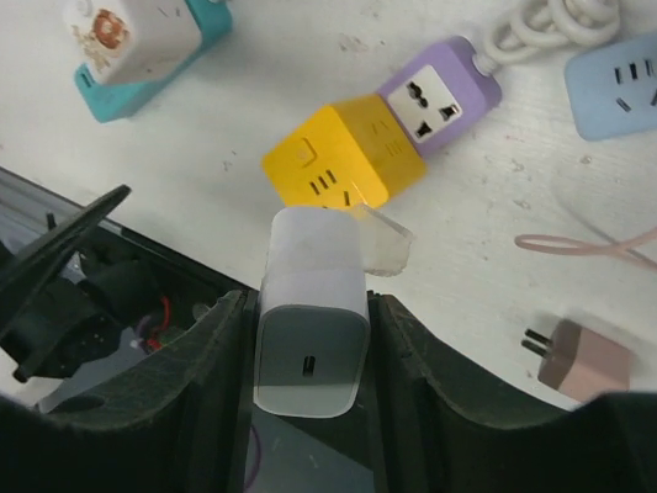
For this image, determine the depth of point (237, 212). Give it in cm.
45.7
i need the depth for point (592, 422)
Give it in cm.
3.5
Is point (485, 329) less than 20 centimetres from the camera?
no
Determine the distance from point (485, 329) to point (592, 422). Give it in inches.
14.2
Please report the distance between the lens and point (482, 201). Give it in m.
0.342
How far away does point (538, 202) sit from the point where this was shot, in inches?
12.8
